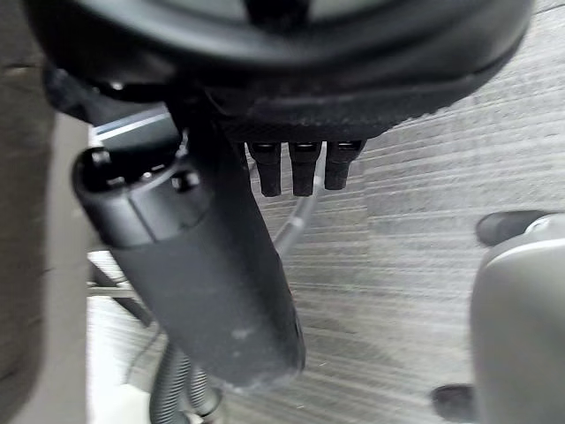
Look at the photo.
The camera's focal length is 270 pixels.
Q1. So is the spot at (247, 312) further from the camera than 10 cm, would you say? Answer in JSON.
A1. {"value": false}

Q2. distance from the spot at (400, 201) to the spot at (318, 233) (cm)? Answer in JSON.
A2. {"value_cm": 22.5}

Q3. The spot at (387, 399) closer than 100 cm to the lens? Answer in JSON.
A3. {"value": true}

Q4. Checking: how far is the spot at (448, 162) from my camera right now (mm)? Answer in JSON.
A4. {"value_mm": 563}

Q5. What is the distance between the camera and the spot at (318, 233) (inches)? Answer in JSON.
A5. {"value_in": 28.7}

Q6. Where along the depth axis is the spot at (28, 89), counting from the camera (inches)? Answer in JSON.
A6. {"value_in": 5.4}

